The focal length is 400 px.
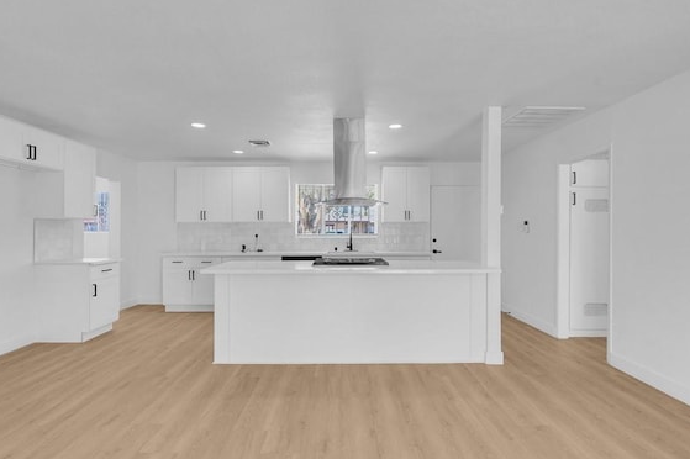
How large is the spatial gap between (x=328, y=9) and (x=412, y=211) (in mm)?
4928

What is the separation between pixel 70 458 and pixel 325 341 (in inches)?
86.6

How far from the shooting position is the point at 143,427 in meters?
2.65

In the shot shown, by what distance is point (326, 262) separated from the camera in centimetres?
451

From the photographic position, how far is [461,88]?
11.5 feet

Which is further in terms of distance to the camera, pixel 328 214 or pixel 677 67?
pixel 328 214

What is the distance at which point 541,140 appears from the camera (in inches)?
212

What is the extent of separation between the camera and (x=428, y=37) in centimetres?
258

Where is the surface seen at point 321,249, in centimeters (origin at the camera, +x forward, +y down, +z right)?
(721, 37, -42)

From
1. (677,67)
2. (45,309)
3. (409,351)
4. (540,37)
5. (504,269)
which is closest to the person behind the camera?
(540,37)

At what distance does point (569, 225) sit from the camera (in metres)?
4.90

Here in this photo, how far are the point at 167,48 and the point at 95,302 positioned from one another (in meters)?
3.49

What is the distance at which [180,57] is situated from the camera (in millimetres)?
2890

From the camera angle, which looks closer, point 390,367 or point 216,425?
point 216,425

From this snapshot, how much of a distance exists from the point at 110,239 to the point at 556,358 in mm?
6745

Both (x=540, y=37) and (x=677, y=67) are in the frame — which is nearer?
(x=540, y=37)

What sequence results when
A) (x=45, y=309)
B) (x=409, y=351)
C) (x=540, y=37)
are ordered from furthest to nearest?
(x=45, y=309) > (x=409, y=351) > (x=540, y=37)

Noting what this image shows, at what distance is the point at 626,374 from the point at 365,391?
246 centimetres

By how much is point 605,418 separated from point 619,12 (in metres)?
2.60

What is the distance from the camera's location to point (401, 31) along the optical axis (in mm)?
2504

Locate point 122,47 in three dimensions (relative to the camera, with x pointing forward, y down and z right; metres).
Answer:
(2.74, -1.21, -1.48)

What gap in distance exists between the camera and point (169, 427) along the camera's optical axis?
2.65 meters

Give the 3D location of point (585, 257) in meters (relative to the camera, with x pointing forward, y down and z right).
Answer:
(4.91, 0.34, 2.96)
